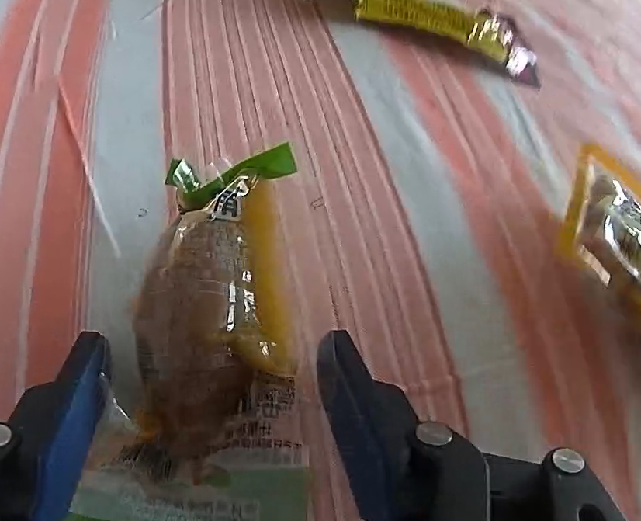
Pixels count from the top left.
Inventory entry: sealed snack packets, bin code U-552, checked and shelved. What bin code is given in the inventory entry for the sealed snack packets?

The bin code is U-552.

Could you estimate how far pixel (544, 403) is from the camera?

152 millimeters

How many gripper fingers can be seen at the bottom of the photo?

Two

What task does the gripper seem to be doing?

Picking up a packaged item

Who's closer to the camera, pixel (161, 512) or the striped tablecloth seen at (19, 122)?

pixel (161, 512)

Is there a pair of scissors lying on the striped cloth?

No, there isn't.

